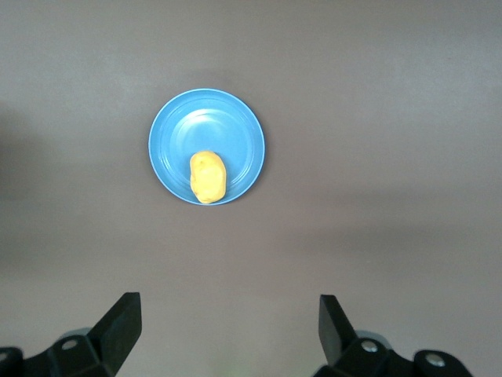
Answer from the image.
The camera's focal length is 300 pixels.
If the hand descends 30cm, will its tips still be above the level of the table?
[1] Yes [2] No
[1]
